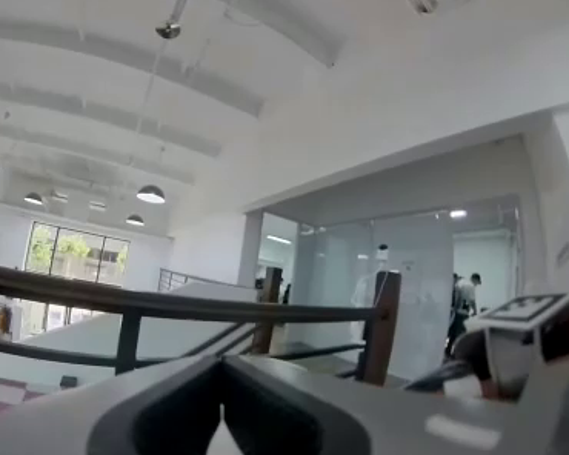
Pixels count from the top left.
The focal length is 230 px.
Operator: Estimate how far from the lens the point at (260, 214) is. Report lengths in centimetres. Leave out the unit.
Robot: 399.0
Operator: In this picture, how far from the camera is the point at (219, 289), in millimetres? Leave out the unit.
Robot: 2379
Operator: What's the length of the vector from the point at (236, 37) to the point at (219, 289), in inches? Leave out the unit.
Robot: 114.1
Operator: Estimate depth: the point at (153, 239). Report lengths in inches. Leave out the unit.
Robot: 181.7
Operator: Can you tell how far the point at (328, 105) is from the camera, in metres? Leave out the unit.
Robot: 2.432
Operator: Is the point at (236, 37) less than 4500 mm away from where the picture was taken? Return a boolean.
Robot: True
